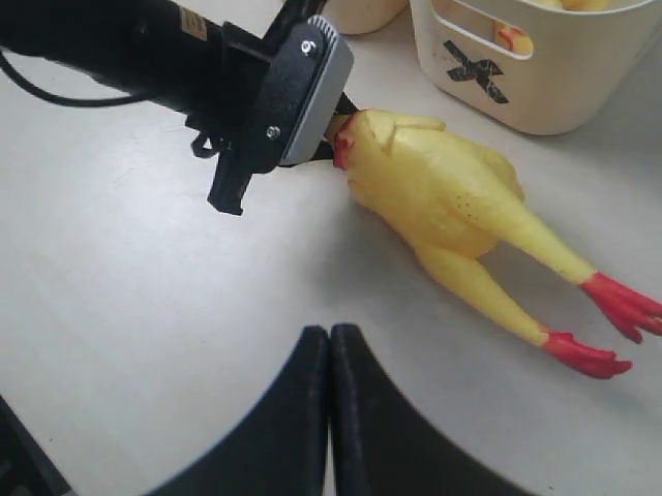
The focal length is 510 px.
Operator: depth of the surface at x=558, y=177
Robot: about 15.4 in
Operator: How far is the surface at x=301, y=475 away from the surface at x=81, y=67?
Robot: about 8.7 in
Operator: What's the depth to the surface at x=414, y=78?
Robot: about 17.9 in
